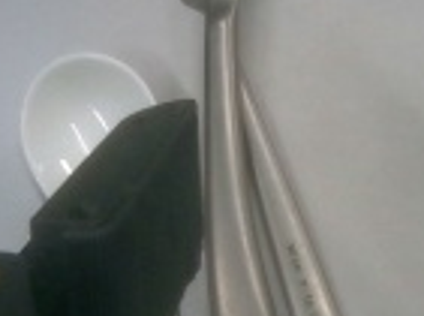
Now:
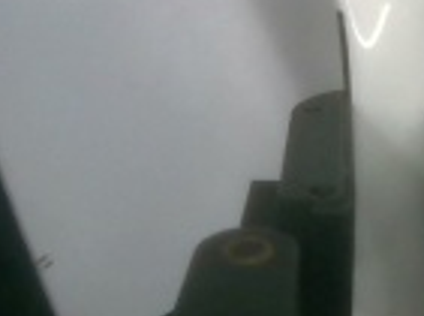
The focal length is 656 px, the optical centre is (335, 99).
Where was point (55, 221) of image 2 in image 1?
out of view
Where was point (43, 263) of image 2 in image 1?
out of view
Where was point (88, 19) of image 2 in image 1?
out of view
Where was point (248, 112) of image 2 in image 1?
hidden
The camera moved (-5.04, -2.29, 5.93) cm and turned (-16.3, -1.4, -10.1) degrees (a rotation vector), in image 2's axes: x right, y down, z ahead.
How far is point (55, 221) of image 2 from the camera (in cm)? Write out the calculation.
Match in image 1: out of view, so can't triangulate
Depth by eye ~ 14.4 cm
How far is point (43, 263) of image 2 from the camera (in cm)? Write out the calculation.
Match in image 1: out of view, so can't triangulate
Depth by eye ~ 14.3 cm
